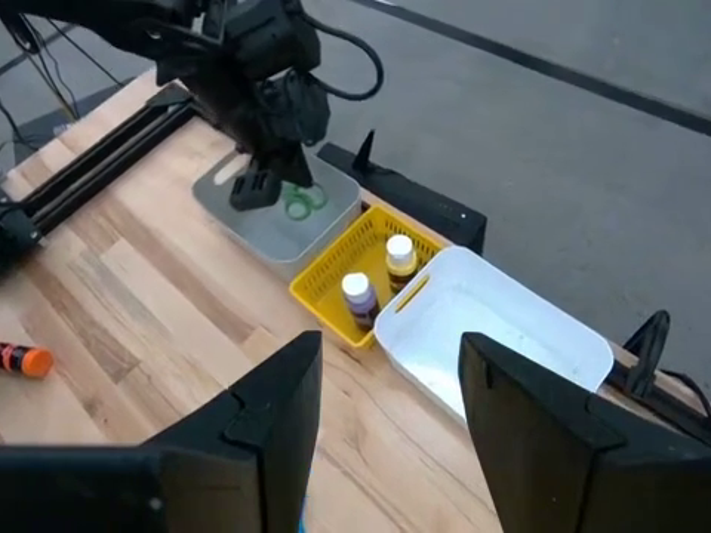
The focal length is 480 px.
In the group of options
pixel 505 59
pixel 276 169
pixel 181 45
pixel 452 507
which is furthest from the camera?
pixel 505 59

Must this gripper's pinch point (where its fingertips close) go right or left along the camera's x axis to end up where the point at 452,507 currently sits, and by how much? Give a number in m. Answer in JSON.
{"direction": "right", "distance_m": 0.085}

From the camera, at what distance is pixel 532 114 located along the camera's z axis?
187.8 cm

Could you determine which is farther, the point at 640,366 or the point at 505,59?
the point at 505,59

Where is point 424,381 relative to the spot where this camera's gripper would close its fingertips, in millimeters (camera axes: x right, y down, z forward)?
(59, 94, 364)

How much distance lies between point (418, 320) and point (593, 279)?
115.8 centimetres

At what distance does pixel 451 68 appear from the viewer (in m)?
2.07

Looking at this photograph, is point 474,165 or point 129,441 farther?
point 474,165

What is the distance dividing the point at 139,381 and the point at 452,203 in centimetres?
74.0

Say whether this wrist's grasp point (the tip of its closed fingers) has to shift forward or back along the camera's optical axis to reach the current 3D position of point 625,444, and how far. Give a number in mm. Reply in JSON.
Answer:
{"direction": "back", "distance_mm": 50}

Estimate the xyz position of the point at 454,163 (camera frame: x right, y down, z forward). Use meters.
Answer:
(0.369, -0.385, 1.810)

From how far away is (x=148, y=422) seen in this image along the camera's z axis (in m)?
0.55

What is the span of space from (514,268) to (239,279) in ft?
3.74

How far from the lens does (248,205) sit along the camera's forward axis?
0.50 metres

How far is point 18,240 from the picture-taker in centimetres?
67.8

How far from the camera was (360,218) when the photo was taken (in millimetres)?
575

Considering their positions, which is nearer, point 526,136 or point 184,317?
point 184,317

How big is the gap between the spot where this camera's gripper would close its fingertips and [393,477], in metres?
0.42

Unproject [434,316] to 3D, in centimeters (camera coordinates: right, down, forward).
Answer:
(9.2, 5.8, 56.2)

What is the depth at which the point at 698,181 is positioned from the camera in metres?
1.63

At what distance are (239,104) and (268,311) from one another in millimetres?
252

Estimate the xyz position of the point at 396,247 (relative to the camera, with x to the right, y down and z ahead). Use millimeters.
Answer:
(42, -19, 500)

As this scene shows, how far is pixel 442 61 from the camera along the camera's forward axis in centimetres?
210.2

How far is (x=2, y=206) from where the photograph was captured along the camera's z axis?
0.68 meters

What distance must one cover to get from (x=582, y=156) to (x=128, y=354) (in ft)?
5.51

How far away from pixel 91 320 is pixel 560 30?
2.23 m

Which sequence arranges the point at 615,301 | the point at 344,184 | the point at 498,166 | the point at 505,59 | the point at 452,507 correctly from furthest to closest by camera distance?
the point at 505,59 → the point at 498,166 → the point at 615,301 → the point at 344,184 → the point at 452,507
